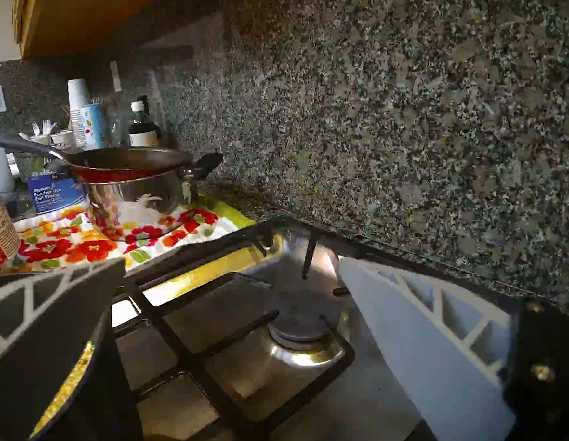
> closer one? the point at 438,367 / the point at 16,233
The point at 438,367
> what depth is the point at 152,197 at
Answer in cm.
45.1 centimetres
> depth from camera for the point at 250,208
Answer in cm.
57.7 centimetres
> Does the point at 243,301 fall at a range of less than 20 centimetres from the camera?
No
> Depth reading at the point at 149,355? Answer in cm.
25.2 centimetres
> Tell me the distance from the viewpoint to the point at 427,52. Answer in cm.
31.6 centimetres
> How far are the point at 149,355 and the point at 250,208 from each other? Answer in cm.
35.5 centimetres
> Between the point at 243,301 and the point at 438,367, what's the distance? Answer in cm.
25.7 centimetres
